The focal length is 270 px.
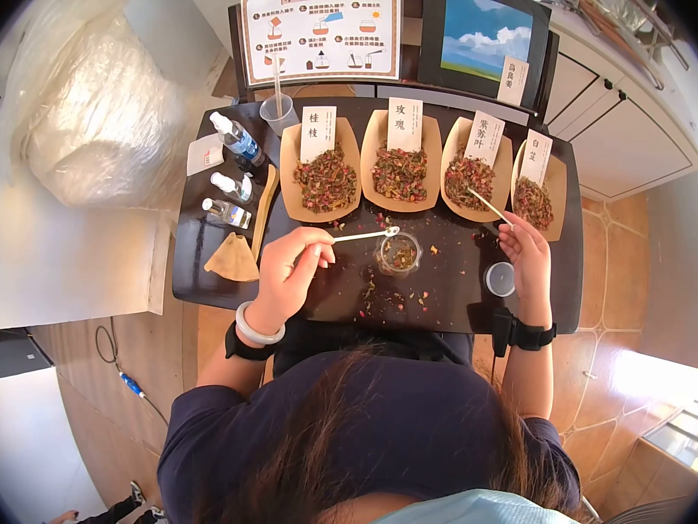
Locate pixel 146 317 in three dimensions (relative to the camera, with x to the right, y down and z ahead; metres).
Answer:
(-1.094, 0.290, 1.124)

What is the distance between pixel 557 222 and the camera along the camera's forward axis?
14.20 inches

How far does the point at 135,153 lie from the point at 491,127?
71.7 cm

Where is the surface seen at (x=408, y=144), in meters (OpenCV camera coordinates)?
(0.097, -0.191, 0.400)

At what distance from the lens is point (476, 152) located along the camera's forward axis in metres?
0.390

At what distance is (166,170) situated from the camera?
20.59 inches

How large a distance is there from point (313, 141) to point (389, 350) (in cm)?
35.5

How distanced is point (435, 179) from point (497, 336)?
25.1cm

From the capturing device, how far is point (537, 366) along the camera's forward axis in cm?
27.4

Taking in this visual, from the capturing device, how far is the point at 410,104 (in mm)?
377

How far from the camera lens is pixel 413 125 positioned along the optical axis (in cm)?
38.8

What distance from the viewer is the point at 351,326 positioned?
409 mm

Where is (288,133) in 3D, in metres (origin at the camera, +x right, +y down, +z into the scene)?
(-0.097, -0.208, 0.391)

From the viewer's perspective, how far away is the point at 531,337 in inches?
11.50

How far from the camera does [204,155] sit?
433 millimetres

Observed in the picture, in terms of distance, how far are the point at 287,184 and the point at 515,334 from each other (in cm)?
40.9

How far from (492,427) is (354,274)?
1.273 feet

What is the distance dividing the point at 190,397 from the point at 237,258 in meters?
0.232
